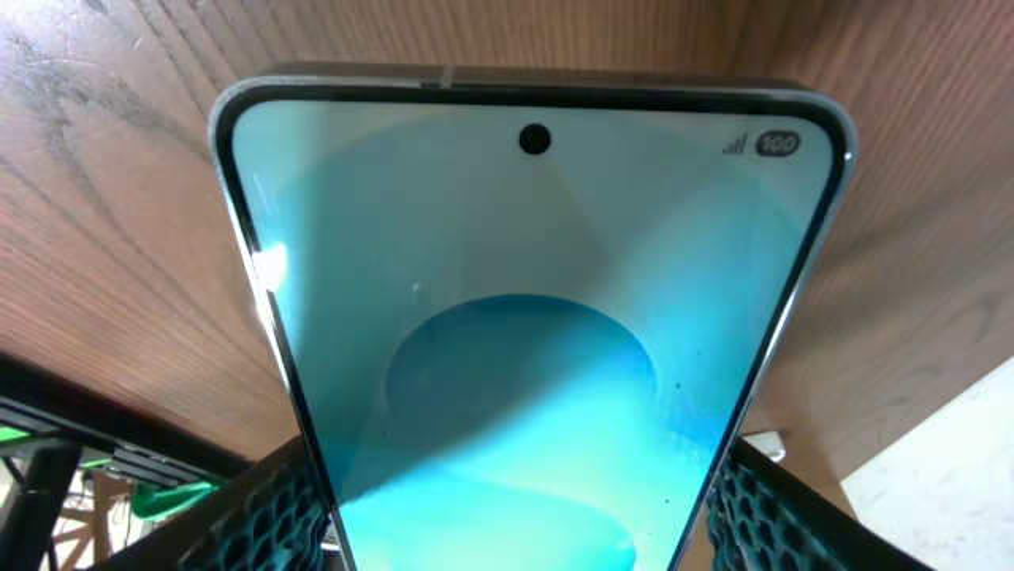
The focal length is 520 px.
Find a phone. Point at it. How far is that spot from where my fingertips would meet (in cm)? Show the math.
Where the fingertips would meet: pixel (505, 469), depth ≈ 9.5 cm
Phone: pixel (529, 235), depth ≈ 6.4 cm
Ahead = object depth − fingertip depth = 6.4 − 9.5 = -3.1 cm
Right of the fingertips ≈ 0.3 cm
Down from the fingertips ≈ -4.0 cm
Straight-line distance = √(ahead² + right² + down²) = √((-3.1)² + 0.3² + (-4.0)²) = 5.1 cm
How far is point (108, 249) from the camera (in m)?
0.233
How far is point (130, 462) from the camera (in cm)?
39.5
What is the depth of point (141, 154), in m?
0.194
